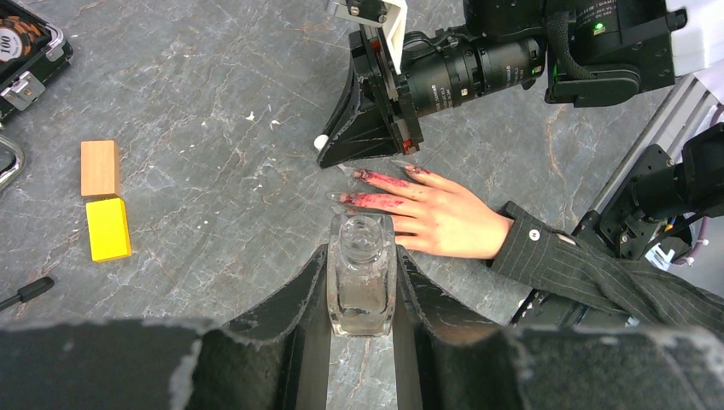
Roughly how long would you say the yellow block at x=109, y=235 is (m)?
0.050
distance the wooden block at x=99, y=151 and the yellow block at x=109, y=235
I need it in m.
0.076
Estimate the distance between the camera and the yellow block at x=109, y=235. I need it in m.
0.305
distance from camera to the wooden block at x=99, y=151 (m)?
0.319
